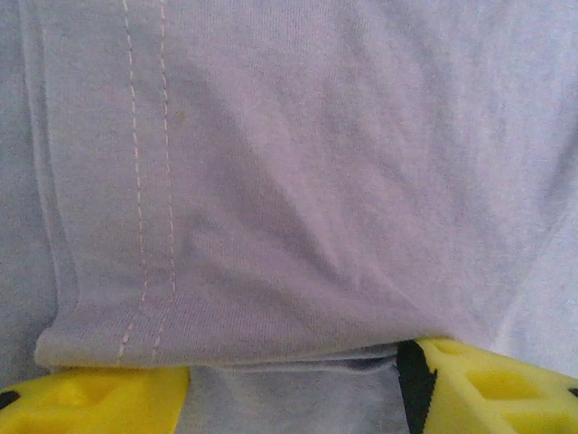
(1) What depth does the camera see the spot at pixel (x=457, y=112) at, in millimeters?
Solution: About 101 mm
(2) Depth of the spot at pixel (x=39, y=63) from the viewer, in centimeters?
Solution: About 6.9 cm
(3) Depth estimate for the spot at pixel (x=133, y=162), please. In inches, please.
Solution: About 3.0 in
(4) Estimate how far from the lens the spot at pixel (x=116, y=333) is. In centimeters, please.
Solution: About 7.3 cm
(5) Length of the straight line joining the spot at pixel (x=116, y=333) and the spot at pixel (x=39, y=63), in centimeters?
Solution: About 5.6 cm
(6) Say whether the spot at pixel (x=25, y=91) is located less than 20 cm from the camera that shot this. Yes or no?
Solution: Yes
